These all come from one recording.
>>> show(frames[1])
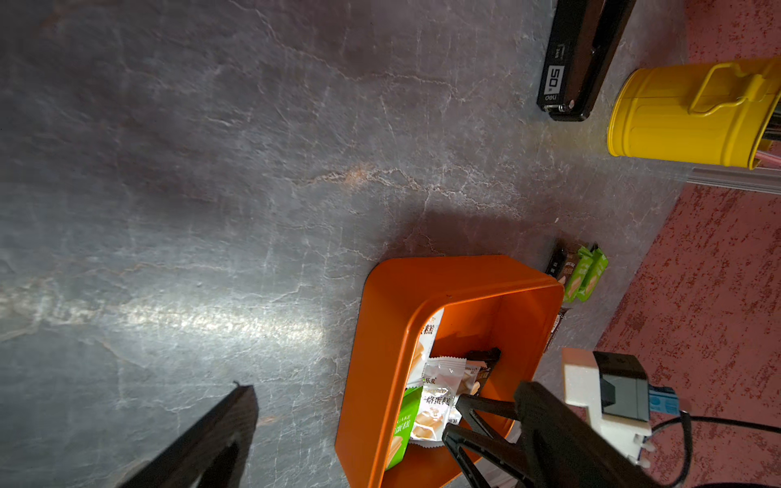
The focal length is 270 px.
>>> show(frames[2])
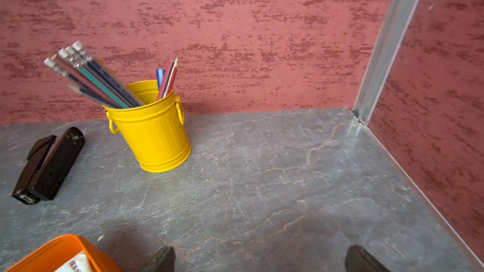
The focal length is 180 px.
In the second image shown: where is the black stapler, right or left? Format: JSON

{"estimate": "left"}

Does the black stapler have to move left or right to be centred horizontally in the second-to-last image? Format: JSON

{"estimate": "left"}

